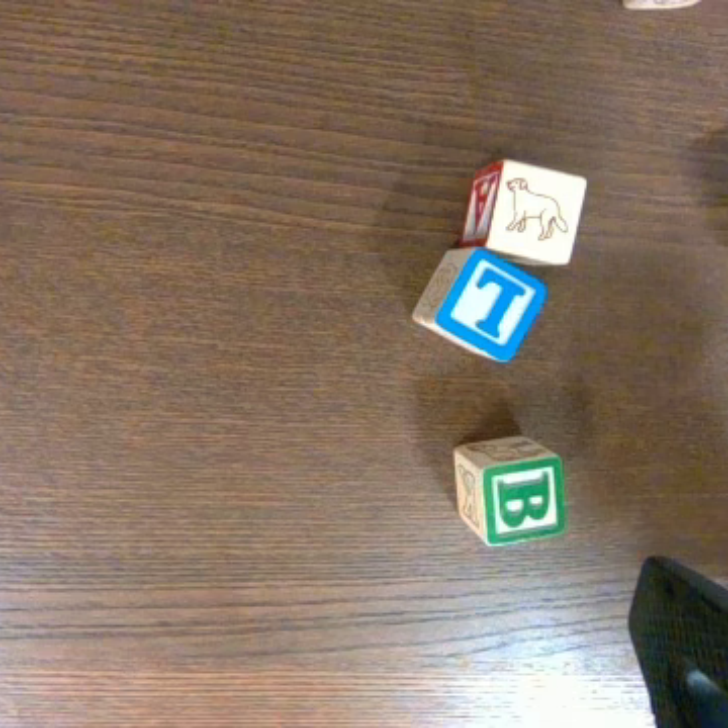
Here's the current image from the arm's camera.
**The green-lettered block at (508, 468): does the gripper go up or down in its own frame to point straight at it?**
down

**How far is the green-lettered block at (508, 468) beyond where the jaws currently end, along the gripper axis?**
122 millimetres

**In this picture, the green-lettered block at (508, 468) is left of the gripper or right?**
right

